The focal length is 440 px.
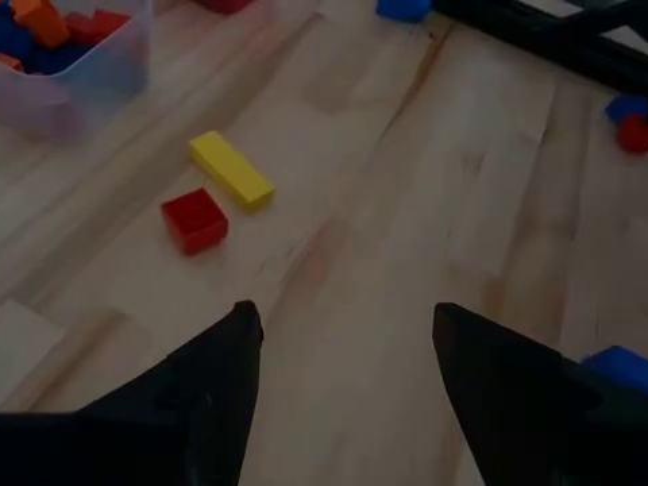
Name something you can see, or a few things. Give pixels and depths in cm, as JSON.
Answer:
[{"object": "small red block", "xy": [195, 220], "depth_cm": 27.7}, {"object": "yellow bar", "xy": [231, 170], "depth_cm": 31.9}]

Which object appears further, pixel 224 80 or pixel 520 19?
pixel 520 19

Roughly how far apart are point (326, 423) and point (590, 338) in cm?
20.6

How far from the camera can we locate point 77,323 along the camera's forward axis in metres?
0.25

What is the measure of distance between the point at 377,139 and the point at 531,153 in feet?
0.52

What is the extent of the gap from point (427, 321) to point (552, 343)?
92 mm

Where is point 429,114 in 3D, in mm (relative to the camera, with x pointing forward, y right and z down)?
(427, 103, -125)

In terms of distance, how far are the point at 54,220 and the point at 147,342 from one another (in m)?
0.11

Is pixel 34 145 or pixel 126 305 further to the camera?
pixel 34 145

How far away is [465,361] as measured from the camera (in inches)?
3.52

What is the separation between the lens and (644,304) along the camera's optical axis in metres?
0.35

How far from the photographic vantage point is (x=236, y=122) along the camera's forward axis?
36.8 centimetres

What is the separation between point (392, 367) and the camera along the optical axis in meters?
0.27

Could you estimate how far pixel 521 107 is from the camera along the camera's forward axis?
18.41 inches

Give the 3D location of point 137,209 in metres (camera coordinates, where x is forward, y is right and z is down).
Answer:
(0.300, -0.130, -0.023)

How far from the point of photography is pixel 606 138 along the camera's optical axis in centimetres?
46.7

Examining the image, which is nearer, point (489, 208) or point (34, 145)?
point (34, 145)

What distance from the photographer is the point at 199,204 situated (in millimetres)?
285
